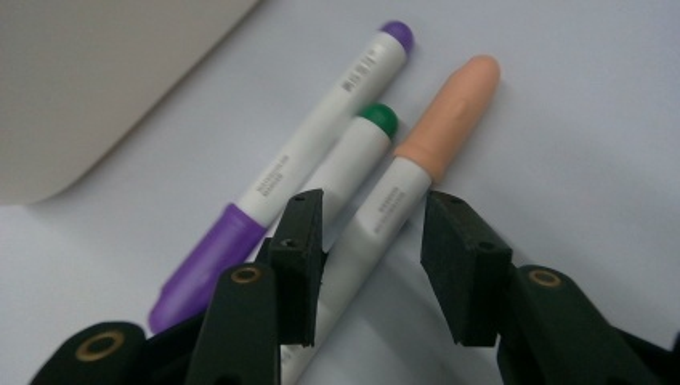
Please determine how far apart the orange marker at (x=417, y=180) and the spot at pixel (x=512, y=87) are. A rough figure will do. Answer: 5 centimeters
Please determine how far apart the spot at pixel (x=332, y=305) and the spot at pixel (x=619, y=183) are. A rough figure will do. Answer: 10 centimeters
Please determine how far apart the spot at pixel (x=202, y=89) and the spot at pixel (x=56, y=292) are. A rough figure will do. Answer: 10 centimeters
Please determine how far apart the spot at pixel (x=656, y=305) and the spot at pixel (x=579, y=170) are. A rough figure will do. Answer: 4 centimeters
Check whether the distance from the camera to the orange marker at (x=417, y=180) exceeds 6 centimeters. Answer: yes
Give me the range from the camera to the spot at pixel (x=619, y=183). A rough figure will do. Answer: 11 centimeters
